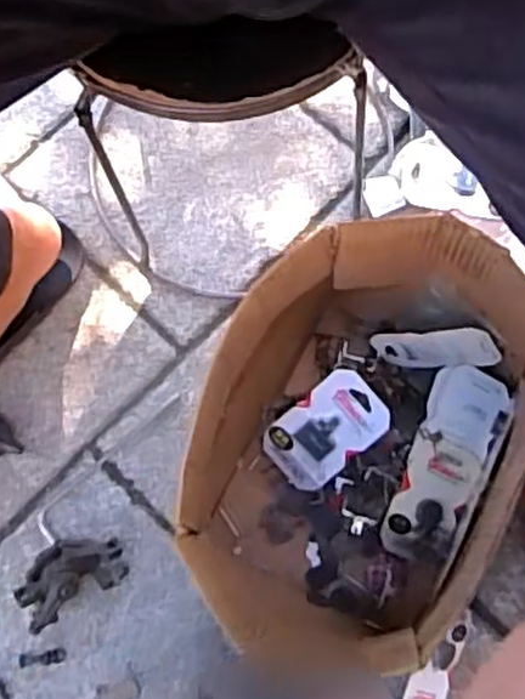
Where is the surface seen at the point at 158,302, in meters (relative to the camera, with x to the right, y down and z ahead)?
(-0.094, -0.043, 0.763)

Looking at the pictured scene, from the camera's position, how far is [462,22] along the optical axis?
1.069 ft

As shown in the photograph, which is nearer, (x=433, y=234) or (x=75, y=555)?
(x=433, y=234)

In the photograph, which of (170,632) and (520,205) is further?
(170,632)

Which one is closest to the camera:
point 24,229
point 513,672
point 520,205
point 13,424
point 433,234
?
point 513,672

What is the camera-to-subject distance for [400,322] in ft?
2.29

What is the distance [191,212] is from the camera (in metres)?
0.78

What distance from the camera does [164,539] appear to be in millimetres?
717

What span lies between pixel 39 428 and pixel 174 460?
12.2cm

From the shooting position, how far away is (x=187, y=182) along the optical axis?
0.79 meters

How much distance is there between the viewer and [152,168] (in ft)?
2.59

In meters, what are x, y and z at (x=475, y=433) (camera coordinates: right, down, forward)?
(0.174, 0.069, 0.676)

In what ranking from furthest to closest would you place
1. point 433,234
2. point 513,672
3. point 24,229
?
1. point 24,229
2. point 433,234
3. point 513,672

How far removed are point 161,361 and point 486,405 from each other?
0.29m

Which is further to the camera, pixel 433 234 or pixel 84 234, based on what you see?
pixel 84 234

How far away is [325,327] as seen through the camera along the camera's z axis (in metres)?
0.74

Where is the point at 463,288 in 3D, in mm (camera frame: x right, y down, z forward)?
(149, -45, 606)

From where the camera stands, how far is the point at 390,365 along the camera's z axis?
0.71 meters

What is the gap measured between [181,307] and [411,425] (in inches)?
9.10

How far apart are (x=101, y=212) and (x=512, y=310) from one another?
40.0 centimetres

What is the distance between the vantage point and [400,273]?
653mm

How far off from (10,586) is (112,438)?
0.467 ft

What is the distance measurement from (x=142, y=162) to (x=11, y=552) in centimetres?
36.6
